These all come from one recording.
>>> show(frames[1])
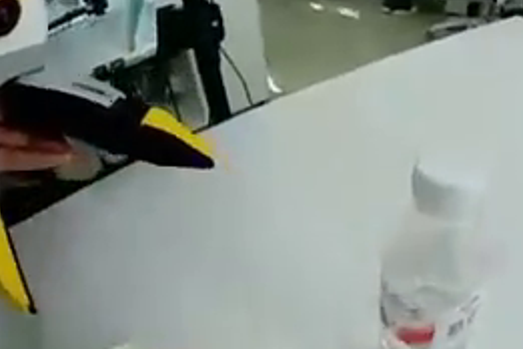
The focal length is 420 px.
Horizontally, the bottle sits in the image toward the right.
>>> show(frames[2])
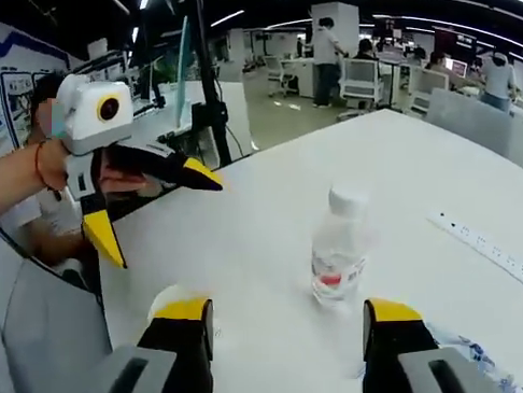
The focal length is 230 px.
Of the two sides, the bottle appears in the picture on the right.
